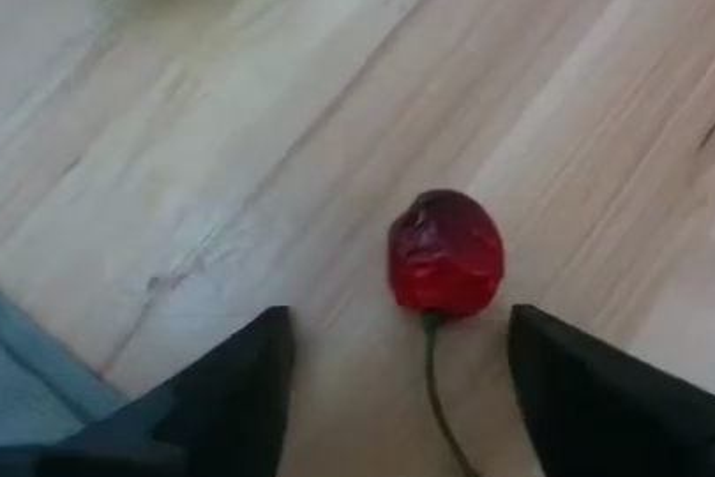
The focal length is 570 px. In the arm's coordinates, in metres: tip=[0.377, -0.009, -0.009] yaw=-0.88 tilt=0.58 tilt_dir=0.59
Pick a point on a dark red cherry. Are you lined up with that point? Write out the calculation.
Dark red cherry: at (445, 255)
Going straight down, the gripper lands at: (395, 334)
Offset right in the image ≈ 0.007 m
Offset up in the image ≈ 0.012 m
Image right, in the arm's axes = (cos(yaw), sin(yaw)) = (cos(-0.88), sin(-0.88)) = (0.637, -0.771)
Image up, in the arm's axes = (-sin(yaw), cos(yaw)) = (0.771, 0.637)
Move = offset right × image right + offset up × image up = 0.007 × (0.637, -0.771) + 0.012 × (0.771, 0.637) = (0.014, 0.002) m
Target = tip + move = (0.377, -0.009) + (0.014, 0.002) = (0.391, -0.007) m
Distance to move = √(0.014² + 0.002²) = 0.014 m
Lined up (within 0.02 m)? 0.014 < 0.02, so yes
